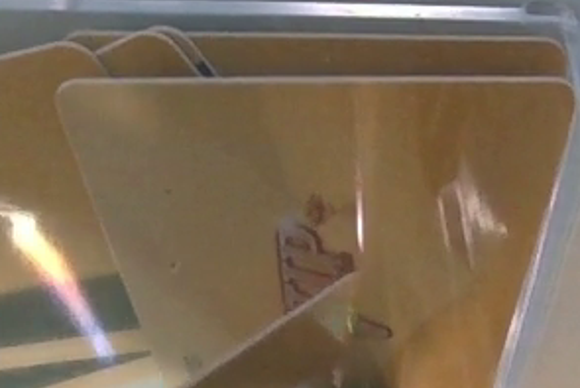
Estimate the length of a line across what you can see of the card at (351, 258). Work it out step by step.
Physical span ~ 5.6 cm
Opposite edges: (116, 258), (529, 258)
Span in pixels = 529 - 116 = 413 px
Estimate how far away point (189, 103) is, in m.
0.10
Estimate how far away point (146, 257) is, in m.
0.12
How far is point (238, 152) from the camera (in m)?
0.10
